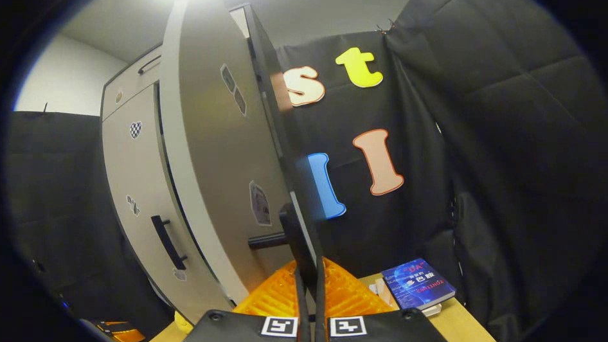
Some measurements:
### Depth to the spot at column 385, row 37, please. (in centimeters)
around 87.8 centimeters

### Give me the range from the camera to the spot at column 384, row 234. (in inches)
around 34.1 inches

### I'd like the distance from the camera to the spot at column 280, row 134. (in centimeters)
around 31.7 centimeters

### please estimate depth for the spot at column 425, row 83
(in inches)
around 28.8 inches

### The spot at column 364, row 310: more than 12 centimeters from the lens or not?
no

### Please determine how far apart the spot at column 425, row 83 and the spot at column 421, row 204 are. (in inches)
around 25.5 inches

